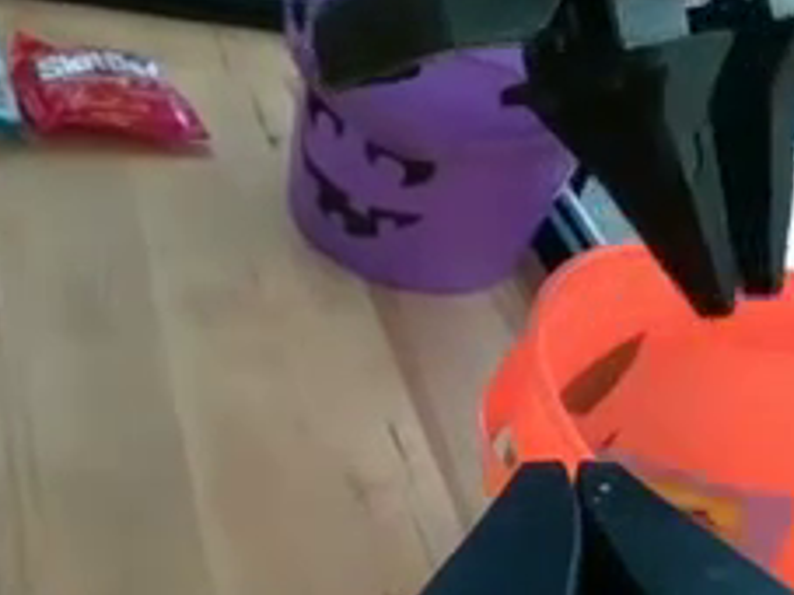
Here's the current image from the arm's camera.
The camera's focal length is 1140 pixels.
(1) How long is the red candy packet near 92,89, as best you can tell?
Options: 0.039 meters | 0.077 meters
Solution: 0.077 meters
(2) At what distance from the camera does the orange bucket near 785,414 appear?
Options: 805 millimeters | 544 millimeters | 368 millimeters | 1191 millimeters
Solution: 368 millimeters
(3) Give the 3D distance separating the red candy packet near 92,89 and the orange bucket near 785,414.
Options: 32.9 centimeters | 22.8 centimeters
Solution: 32.9 centimeters
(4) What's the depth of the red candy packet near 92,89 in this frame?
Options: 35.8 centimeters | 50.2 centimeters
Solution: 50.2 centimeters
